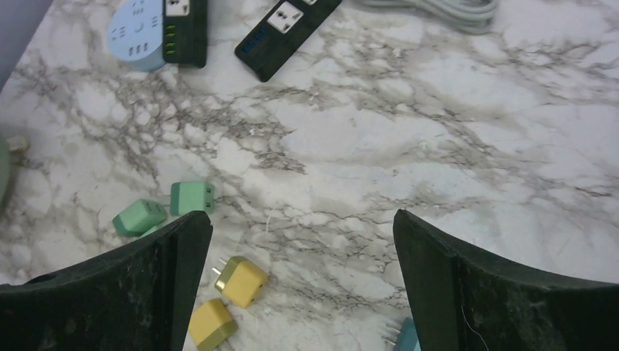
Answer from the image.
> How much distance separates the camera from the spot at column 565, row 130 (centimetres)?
32.9
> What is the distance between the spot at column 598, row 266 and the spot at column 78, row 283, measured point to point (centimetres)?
40.3
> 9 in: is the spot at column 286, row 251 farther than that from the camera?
yes
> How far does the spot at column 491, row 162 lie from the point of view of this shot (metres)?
0.338
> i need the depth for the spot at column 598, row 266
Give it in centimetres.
29.9
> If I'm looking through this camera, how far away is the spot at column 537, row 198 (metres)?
0.322
